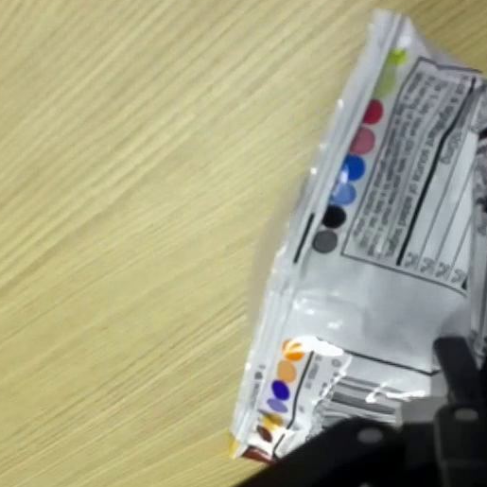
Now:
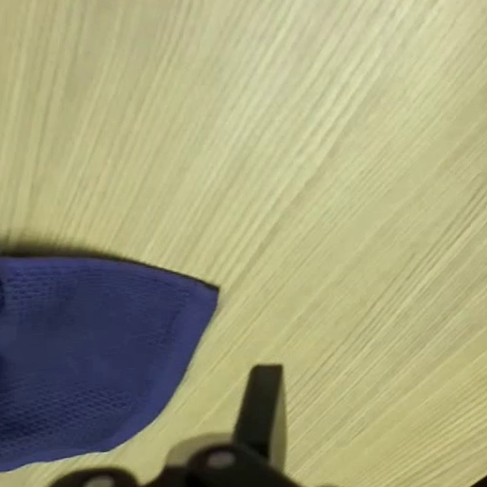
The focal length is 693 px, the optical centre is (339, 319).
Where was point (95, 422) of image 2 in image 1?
out of view
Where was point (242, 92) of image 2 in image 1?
[52, 105]
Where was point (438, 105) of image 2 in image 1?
[234, 189]
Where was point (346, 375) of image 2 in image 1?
[90, 427]
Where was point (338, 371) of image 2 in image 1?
[83, 419]
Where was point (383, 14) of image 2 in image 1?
[201, 85]
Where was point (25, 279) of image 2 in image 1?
out of view
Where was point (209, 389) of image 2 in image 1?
out of view
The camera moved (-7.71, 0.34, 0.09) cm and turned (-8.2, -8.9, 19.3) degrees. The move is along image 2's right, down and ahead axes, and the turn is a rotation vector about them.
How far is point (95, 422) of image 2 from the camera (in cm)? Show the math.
In image 1: out of view, so can't triangulate
Depth by eye ≈ 53.5 cm
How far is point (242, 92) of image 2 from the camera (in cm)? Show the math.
In image 1: (52, 105)
Lens distortion: small
Corrected for the turn = (52, 105) rotated by (8.2, 8.9, -19.3) degrees = (91, 99)
Parallax in x = 91 - 242 = -151 px
Pixels from centre = 91 - 339 = -248 px
Depth = (focal length · move right - pixels from centre · move ahead) / parallax = (693 · (-7.71) - (-248) · 0.09) / (-151) = (-5343.03 - (-22.32)) / (-151) = -5320.71 / (-151) = 35.2 cm
